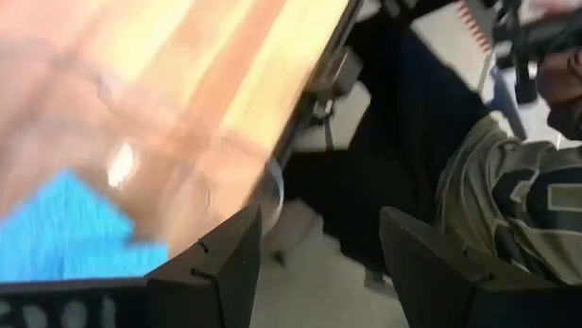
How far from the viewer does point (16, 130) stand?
25.2cm

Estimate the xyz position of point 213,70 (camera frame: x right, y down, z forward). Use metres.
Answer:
(-0.092, -0.111, 0.364)

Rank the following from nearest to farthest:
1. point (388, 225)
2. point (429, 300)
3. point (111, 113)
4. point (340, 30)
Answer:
point (429, 300) < point (388, 225) < point (111, 113) < point (340, 30)

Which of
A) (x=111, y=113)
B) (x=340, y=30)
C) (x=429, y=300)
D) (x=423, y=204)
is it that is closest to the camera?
(x=429, y=300)

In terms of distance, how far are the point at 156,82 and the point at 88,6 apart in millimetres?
86

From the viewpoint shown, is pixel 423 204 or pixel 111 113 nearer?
pixel 111 113

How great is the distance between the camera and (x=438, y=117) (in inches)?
29.50

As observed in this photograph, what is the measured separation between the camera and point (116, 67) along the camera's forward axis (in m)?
0.299

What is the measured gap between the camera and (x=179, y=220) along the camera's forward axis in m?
0.336

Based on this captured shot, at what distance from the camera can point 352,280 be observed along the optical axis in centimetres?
171.9

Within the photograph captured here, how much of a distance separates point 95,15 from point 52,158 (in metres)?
0.139

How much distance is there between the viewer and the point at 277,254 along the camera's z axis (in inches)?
55.04

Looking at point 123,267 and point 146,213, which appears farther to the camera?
point 146,213

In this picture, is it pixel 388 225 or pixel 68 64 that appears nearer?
pixel 388 225

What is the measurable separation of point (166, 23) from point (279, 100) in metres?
0.157

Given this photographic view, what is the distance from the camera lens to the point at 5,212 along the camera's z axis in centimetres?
24.4

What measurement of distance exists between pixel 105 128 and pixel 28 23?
100 mm

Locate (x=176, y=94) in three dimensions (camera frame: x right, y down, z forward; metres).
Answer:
(-0.125, -0.075, 0.336)

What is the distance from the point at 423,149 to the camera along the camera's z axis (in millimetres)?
741

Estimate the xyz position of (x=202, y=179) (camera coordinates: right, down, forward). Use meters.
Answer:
(-0.101, 0.017, 0.353)

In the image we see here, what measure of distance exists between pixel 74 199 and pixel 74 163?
6.9 centimetres

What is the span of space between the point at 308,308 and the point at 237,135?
4.533ft

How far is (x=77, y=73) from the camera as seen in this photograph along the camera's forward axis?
0.917 feet
